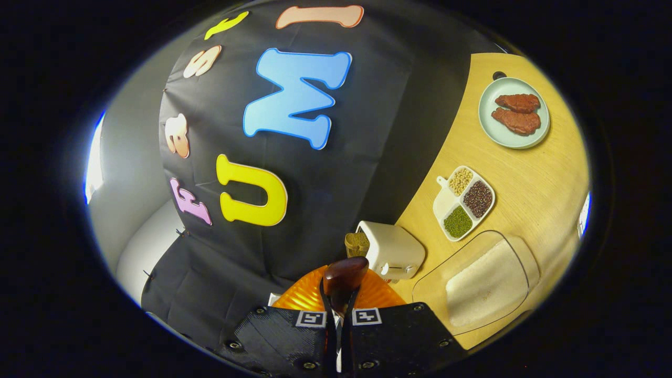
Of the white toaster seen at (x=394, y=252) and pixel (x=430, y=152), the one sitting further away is pixel (x=430, y=152).
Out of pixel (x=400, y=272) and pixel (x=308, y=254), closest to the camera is pixel (x=400, y=272).
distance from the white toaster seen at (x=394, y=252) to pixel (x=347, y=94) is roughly 0.472 metres
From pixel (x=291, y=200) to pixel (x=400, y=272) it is 0.445 metres.
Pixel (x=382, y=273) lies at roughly 0.371 metres from the camera.
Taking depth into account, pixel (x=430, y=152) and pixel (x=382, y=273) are 0.411 metres apart.
